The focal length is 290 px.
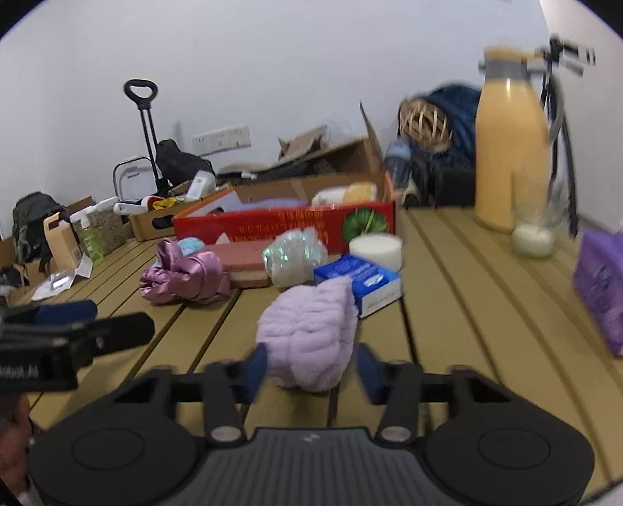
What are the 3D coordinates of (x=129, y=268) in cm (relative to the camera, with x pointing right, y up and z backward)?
(-34.0, 2.4, -46.0)

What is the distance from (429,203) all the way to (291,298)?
0.439 m

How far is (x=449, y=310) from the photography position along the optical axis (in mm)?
243

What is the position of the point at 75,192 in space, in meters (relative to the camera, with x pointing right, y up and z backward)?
(-1.356, 0.505, -1.185)

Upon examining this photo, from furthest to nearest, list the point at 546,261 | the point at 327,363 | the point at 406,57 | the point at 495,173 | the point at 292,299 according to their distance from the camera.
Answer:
the point at 406,57 > the point at 495,173 > the point at 546,261 > the point at 292,299 > the point at 327,363

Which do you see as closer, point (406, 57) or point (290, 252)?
point (290, 252)

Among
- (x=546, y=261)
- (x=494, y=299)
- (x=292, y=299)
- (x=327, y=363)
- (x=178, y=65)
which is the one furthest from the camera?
(x=178, y=65)

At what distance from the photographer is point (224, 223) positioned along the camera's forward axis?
0.385m

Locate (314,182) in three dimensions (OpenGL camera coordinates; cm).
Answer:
(0.3, 19.6, -55.5)

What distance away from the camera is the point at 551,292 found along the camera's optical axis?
0.770ft

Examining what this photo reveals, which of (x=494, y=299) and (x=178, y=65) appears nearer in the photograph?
(x=494, y=299)

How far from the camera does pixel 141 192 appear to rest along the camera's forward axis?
116.8 centimetres

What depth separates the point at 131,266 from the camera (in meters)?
0.468

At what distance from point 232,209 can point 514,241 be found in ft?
1.671

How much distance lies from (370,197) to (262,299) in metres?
0.246

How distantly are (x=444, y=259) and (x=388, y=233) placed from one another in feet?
0.254

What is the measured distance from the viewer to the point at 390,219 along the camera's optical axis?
1.115ft

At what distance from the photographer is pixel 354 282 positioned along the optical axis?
10.19 inches

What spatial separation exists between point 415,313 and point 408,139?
815 millimetres

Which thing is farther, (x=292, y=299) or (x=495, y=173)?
(x=495, y=173)

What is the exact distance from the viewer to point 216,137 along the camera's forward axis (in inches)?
40.79

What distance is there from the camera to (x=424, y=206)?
0.538 metres

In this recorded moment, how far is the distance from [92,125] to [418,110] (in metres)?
1.508
